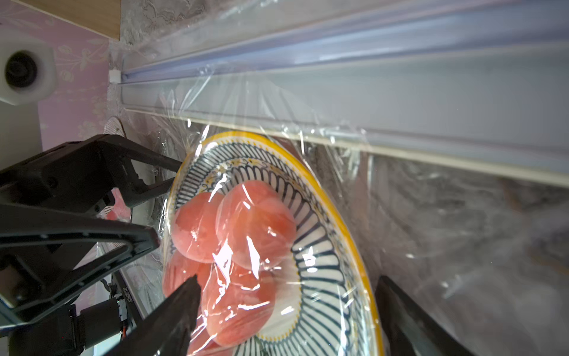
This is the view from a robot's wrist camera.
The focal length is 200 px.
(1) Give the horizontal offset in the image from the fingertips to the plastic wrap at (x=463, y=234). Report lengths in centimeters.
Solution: Maybe 7.9 centimetres to the right.
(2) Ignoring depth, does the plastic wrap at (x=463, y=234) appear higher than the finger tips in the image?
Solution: Yes.
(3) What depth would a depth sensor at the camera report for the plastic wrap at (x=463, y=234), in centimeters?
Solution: Looks like 8.9 centimetres.
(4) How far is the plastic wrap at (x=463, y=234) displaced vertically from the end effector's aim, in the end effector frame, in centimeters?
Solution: Moving 2.6 centimetres up aligns it.
